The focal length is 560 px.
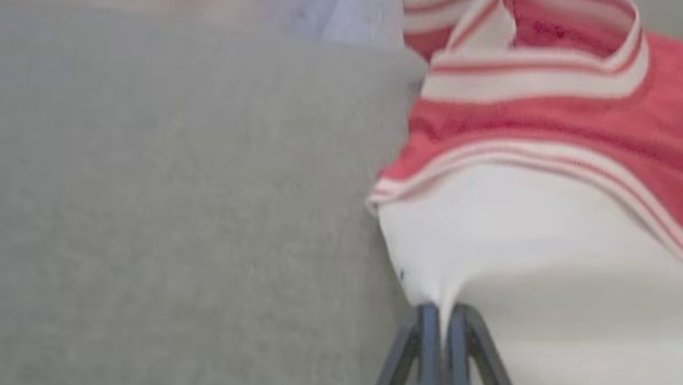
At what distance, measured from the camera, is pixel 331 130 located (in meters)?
0.223

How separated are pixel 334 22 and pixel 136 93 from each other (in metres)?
1.035

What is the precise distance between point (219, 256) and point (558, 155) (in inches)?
4.03

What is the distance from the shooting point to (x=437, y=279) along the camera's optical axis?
0.123 m

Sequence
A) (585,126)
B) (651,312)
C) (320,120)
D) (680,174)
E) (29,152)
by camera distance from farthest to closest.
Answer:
(320,120)
(29,152)
(585,126)
(680,174)
(651,312)

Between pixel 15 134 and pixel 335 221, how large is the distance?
115 millimetres

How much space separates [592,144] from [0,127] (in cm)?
19.8

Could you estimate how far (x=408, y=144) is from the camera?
20.0 centimetres

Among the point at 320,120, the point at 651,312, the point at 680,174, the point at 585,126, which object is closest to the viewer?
the point at 651,312

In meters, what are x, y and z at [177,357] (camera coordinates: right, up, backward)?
(-0.038, -0.040, -0.138)

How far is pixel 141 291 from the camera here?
15.5 centimetres

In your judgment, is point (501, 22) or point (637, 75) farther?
point (501, 22)

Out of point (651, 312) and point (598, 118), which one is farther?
point (598, 118)

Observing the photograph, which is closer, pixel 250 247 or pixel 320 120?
pixel 250 247

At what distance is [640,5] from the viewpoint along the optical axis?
0.466 m

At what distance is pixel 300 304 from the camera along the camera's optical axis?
151 millimetres

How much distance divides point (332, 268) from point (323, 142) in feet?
0.219

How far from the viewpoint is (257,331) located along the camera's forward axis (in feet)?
0.473

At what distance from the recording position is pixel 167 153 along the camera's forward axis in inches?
8.05

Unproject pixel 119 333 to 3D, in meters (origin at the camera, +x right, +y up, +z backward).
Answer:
(-0.053, -0.035, -0.144)

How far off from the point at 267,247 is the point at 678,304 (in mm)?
113

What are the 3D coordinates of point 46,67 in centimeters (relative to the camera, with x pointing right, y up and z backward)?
(-11.5, 4.8, -25.4)

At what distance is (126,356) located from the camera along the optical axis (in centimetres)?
13.8
